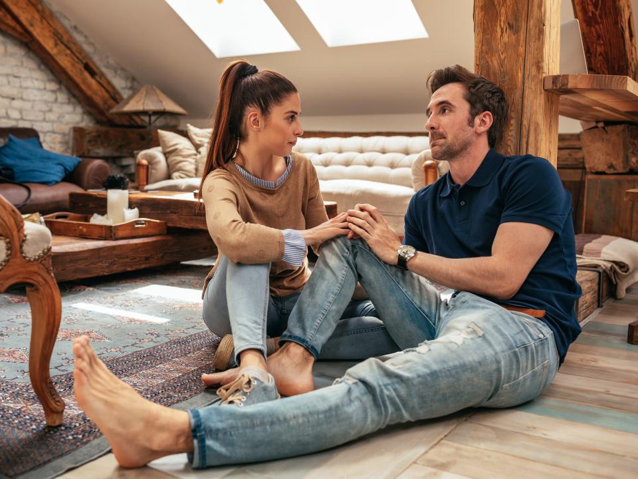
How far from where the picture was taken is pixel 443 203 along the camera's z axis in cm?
186

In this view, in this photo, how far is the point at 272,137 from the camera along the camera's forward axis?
6.32 feet

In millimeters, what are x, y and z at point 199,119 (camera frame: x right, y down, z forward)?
(-1421, -1421, 7395)

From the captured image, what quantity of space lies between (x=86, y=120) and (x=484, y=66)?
603 cm

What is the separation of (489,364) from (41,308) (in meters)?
1.07

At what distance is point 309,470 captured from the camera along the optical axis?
127cm

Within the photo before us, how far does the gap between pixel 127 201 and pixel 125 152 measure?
3692 millimetres

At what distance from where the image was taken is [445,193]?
1.86 m

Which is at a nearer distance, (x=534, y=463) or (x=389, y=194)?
(x=534, y=463)

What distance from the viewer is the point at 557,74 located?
6.89 ft

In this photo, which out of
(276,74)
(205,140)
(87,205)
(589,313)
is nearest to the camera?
(276,74)

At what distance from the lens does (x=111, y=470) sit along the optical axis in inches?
50.8

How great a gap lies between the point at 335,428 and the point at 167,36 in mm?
5796

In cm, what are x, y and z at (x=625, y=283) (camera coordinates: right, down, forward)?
(152, 22, 310)

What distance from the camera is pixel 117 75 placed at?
7094 mm

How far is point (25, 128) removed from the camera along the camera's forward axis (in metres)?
5.96

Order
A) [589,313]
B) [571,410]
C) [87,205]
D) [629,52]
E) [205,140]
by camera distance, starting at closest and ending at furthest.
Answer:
[571,410]
[589,313]
[629,52]
[87,205]
[205,140]

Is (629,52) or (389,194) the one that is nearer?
(629,52)

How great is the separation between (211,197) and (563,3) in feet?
12.0

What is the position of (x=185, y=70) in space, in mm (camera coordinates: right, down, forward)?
(-1444, -1816, 6730)

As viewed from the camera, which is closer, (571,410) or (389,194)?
(571,410)

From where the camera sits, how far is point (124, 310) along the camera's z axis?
9.23ft

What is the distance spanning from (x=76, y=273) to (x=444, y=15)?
3.35 metres
